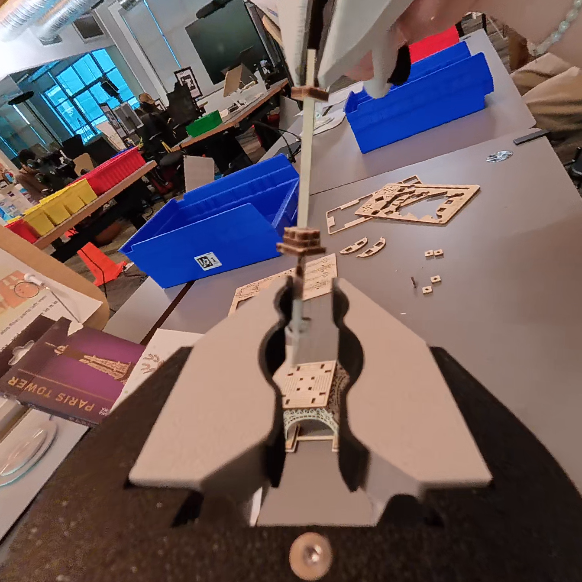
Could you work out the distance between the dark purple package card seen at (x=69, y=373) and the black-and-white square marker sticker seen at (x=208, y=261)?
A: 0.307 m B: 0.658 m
A
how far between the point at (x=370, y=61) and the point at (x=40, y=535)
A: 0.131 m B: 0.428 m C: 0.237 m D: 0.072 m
C
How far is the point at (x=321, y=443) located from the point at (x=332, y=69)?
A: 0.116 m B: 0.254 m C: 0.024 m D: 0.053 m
B
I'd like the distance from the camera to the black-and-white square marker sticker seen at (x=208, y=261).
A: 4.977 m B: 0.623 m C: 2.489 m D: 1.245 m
B
